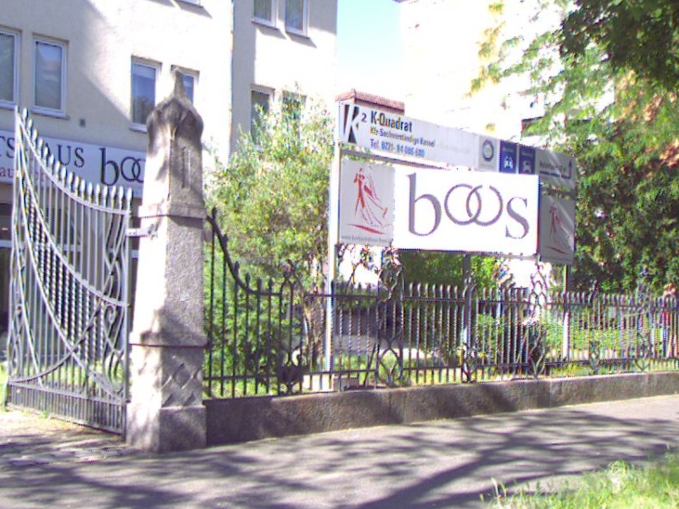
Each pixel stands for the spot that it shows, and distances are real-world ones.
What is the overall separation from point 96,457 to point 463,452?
10.4 feet

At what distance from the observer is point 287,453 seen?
7568mm

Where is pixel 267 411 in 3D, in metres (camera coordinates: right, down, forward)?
(-0.67, 1.39, 8.41)

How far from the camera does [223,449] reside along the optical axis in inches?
300

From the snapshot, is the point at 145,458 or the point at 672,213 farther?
the point at 672,213

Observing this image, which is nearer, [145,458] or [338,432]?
[145,458]

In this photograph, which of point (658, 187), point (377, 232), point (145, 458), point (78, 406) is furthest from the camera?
point (658, 187)

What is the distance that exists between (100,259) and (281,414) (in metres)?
2.18

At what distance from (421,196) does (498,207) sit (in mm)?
1089

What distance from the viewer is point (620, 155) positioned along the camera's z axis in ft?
83.6

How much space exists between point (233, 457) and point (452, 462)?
180cm

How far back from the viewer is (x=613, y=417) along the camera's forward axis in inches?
435

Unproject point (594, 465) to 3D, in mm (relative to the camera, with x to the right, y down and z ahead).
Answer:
(2081, 1677, 7774)

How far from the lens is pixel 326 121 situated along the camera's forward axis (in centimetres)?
1253

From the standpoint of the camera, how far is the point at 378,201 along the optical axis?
11834 mm

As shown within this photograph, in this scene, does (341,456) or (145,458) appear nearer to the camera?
(145,458)

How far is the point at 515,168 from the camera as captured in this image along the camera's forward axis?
14049mm

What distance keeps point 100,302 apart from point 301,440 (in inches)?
86.6

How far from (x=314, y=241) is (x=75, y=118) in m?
8.82

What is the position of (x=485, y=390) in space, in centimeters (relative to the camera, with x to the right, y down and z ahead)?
(167, 153, 1089)

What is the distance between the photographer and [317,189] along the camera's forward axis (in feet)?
39.7

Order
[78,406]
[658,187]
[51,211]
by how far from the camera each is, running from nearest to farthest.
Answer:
[78,406] → [51,211] → [658,187]

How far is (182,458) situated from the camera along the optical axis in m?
7.15
